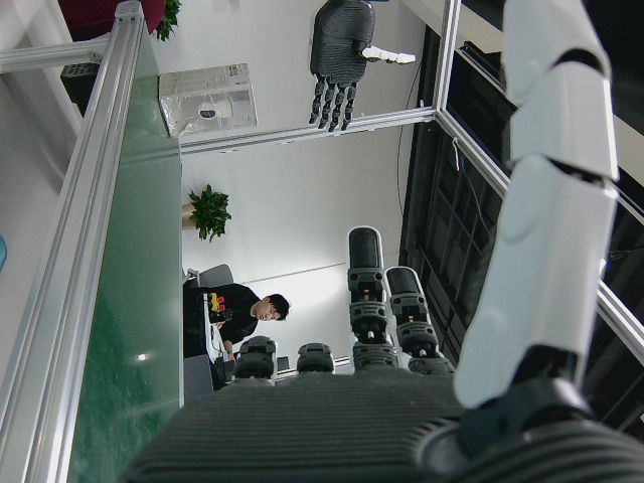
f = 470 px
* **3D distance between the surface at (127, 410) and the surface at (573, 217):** 39.5 centimeters
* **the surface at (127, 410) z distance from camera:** 39.3 centimeters
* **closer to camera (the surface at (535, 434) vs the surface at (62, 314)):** the surface at (535, 434)
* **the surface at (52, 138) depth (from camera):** 100.1 centimeters
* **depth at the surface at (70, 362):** 30.1 centimeters
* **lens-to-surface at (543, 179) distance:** 10.0 centimeters
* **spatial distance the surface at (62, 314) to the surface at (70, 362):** 4.2 centimeters
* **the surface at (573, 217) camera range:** 9.7 centimeters
